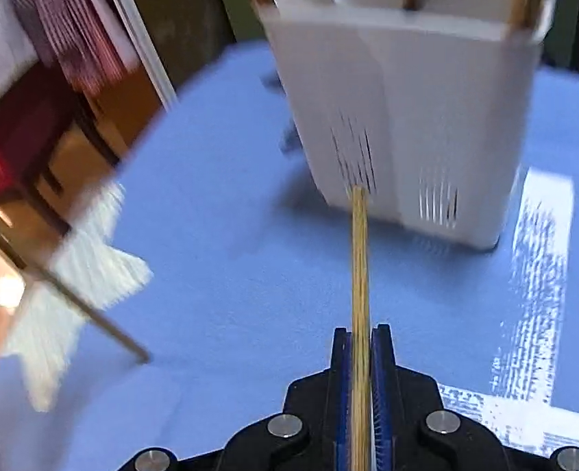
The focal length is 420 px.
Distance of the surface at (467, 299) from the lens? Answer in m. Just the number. 0.239
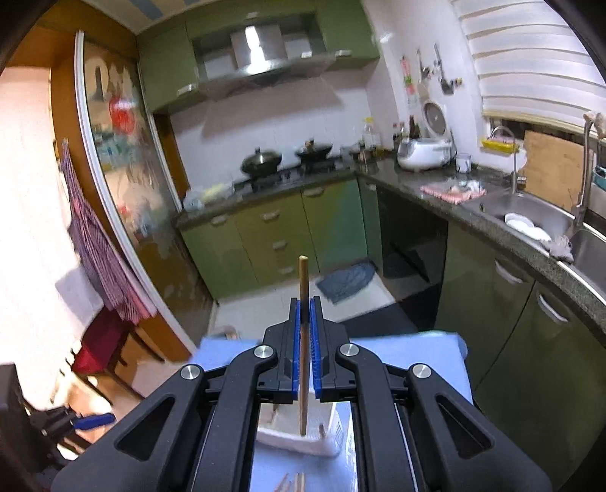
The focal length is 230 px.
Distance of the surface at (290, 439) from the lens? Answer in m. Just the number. 0.182
